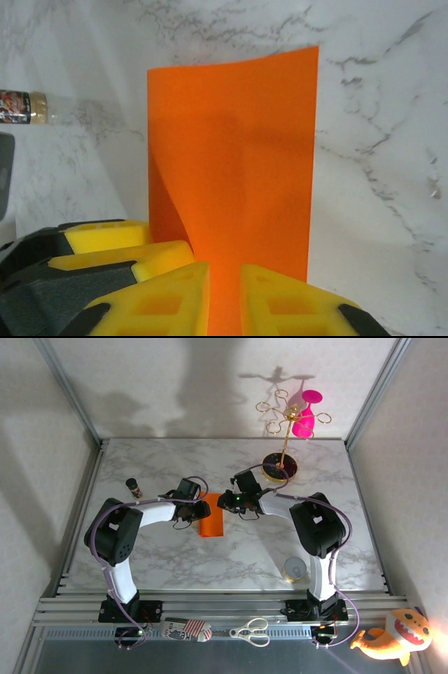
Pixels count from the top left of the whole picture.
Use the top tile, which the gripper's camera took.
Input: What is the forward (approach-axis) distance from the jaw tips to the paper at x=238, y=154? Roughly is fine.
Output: Roughly 5cm ahead of the tips.
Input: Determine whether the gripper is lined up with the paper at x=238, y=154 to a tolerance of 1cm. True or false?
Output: false
